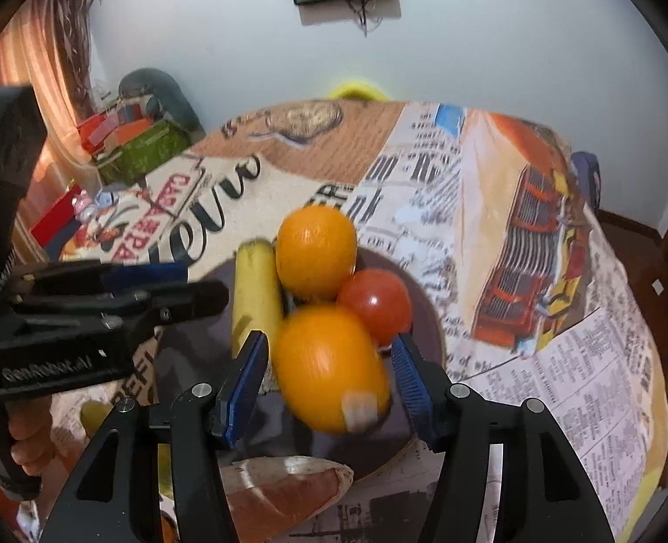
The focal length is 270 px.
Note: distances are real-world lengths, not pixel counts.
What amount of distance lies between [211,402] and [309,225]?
0.121 m

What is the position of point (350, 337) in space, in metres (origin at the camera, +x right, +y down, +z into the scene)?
(0.007, 0.028, 0.114)

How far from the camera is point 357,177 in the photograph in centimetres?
31.5

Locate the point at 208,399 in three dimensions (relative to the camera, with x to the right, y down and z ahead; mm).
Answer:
(-38, 39, 69)

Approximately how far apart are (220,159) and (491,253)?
1.262ft

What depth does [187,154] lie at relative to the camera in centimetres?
38.2

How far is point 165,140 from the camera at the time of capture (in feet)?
3.732

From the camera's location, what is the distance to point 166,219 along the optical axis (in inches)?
12.00

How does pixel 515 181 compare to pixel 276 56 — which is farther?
pixel 276 56

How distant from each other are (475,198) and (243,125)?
1.267 ft

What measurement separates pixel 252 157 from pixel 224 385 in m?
0.328

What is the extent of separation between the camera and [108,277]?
114 mm

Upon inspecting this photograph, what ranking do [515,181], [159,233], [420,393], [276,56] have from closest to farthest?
[420,393], [515,181], [159,233], [276,56]

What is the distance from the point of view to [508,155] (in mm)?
267

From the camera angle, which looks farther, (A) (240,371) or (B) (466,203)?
(B) (466,203)

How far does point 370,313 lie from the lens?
0.490ft

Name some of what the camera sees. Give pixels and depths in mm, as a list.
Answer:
- tomato (376, 304): 150 mm
- large orange (330, 368): 104 mm

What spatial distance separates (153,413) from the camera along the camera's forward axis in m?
0.062
